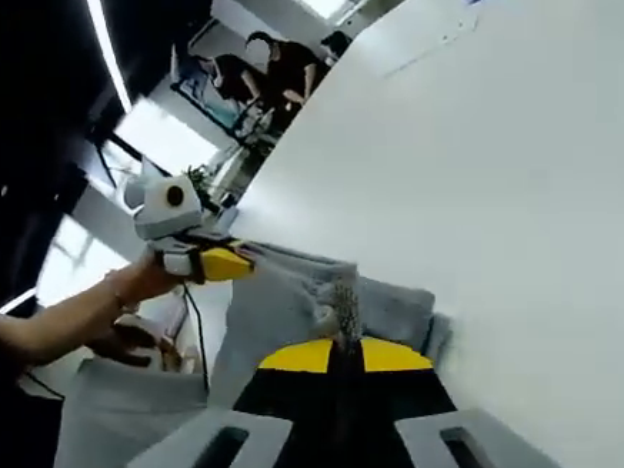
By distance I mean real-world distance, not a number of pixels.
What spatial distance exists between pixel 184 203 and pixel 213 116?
1.904 metres

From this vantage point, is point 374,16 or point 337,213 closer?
point 337,213

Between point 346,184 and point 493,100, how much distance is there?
0.197 meters

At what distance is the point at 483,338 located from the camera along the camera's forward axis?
127 mm

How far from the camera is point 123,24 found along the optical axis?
253.3 centimetres

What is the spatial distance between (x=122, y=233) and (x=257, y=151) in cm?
343.7

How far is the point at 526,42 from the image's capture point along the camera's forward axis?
19.3 centimetres

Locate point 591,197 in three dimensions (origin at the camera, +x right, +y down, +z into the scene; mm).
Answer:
(141, -14, 103)

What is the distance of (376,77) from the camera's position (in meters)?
0.505

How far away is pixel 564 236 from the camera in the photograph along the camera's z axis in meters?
0.111

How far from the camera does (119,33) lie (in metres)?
2.597

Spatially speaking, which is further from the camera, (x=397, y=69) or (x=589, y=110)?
(x=397, y=69)

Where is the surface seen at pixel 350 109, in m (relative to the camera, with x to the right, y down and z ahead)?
(0.069, -0.229, 0.518)

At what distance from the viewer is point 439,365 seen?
140mm

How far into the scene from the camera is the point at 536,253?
12.3cm

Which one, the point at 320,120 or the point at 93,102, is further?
the point at 93,102

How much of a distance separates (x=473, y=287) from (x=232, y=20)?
17.709 ft
